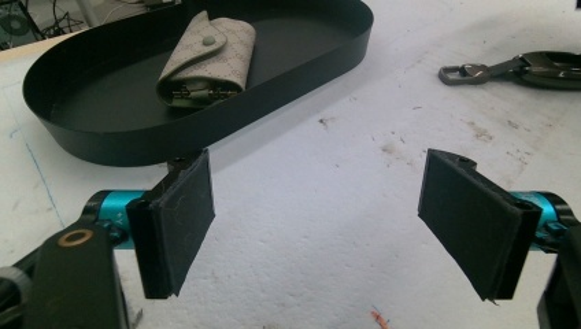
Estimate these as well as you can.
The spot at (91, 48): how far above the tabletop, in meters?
0.02
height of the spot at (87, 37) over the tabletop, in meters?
0.03
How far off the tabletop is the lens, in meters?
0.14
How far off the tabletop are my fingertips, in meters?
0.06
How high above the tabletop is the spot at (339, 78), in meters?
0.00
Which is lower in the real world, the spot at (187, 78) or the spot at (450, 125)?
spot at (450, 125)
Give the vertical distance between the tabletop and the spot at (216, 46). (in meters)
0.04
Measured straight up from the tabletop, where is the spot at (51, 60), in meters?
0.03
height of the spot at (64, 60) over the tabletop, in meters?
0.02
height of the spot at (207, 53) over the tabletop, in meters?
0.03
